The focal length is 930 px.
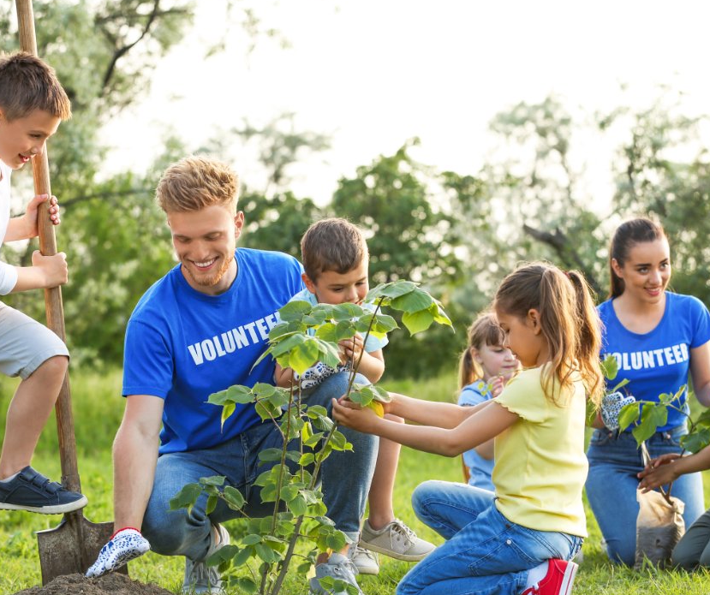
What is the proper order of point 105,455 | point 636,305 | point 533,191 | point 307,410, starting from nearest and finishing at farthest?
point 307,410 < point 636,305 < point 105,455 < point 533,191

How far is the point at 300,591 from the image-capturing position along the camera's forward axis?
12.3 feet

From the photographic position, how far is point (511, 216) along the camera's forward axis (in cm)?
1409

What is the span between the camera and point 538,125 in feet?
45.9

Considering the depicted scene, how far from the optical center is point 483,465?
4942mm

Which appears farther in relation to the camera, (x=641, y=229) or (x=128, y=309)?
(x=128, y=309)

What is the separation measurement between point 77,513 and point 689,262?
8.41 m

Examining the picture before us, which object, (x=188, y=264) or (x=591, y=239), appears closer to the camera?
(x=188, y=264)

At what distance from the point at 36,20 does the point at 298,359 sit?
8.20 m

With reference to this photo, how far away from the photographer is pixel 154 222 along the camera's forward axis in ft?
36.8

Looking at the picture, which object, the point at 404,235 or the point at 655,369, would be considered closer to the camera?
the point at 655,369

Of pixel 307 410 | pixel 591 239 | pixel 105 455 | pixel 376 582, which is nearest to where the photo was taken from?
pixel 307 410

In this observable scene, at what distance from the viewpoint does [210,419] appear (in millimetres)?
3784

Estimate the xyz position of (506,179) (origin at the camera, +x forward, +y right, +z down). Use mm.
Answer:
(13873, 2252, -1755)

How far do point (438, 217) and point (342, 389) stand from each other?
923cm

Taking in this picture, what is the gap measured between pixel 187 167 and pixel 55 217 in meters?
0.82

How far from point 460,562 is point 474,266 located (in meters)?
11.0

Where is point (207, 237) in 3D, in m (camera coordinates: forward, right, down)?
(3.62, -0.57, -0.23)

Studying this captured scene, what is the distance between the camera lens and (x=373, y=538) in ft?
13.8

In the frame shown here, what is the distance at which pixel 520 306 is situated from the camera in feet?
10.6

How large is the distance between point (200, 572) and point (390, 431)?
1242mm

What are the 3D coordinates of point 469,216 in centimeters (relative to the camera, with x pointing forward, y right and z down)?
(1328, 163, -116)

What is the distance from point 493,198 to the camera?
14088 millimetres
